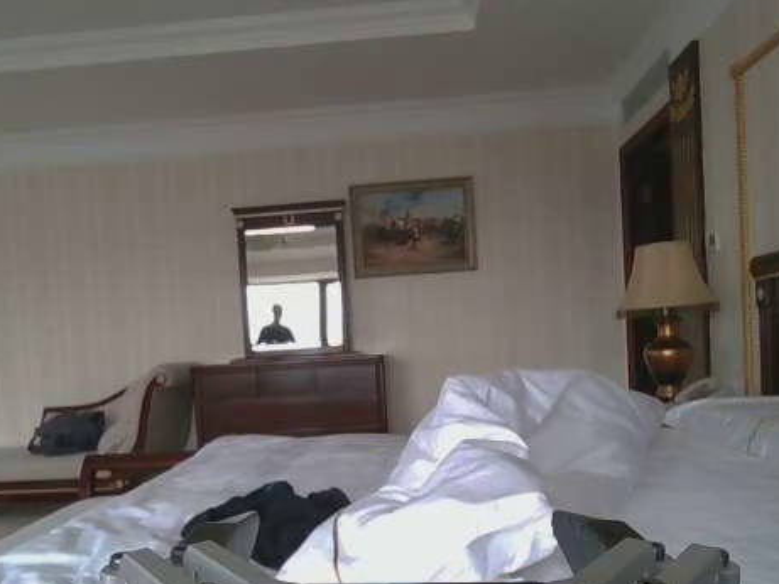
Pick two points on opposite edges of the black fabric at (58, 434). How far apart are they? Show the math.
Actual size ≈ 41.3 cm
Edge pixels: (33, 437), (104, 429)
Apparent size = sqrt((104 - 33)^2 + (437 - 429)^2) = 71 px
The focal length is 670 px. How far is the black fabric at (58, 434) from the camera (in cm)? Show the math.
Depth = focal length * actual size / apparent size = 670 * 41.3 / 71 = 389.7 cm
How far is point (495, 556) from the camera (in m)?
0.705
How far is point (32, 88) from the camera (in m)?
3.685
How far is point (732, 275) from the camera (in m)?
2.820
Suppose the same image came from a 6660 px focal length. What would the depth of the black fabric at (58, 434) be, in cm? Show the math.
Depth = focal length * actual size / apparent size = 6660 * 41.3 / 71 = 3874.1 cm
